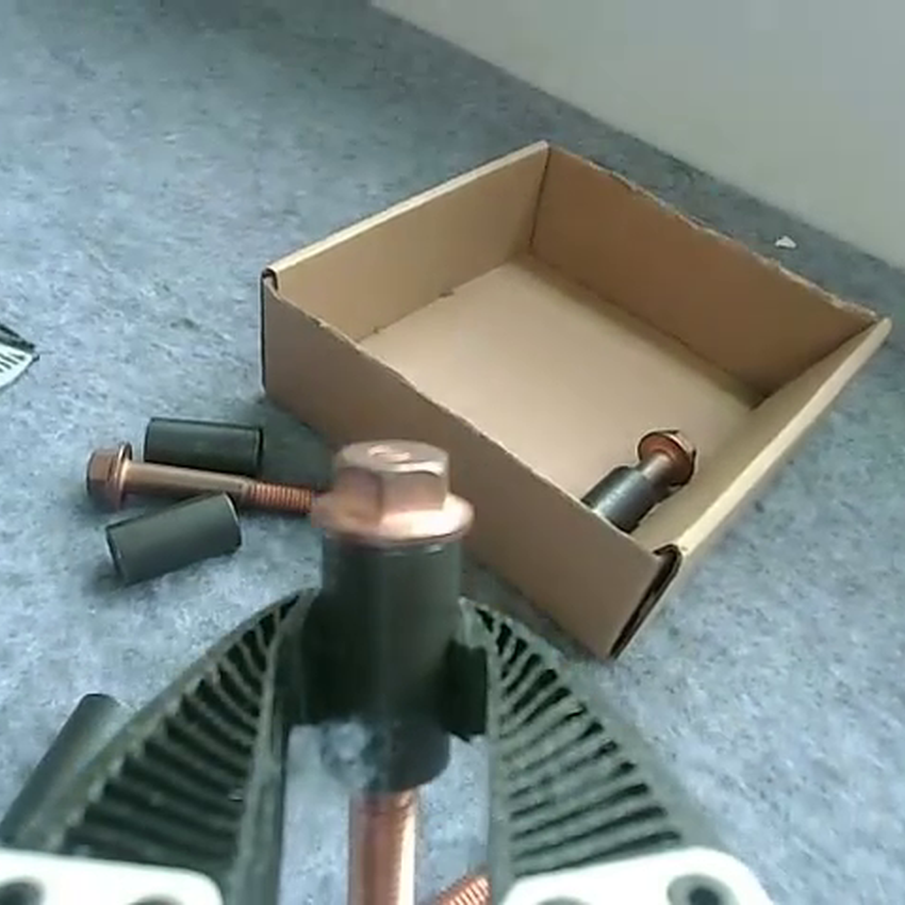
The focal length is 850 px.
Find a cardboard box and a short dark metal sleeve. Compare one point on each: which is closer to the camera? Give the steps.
Cardboard box: pixel (532, 315), depth ≈ 35.0 cm
Short dark metal sleeve: pixel (155, 545), depth ≈ 23.4 cm
Comparison: 23.4 < 35.0
Closer to the camera: short dark metal sleeve
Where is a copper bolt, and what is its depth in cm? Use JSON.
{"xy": [381, 819], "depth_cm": 11.7}
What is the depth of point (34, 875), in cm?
6.9
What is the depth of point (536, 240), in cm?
37.5
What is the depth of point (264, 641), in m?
0.110
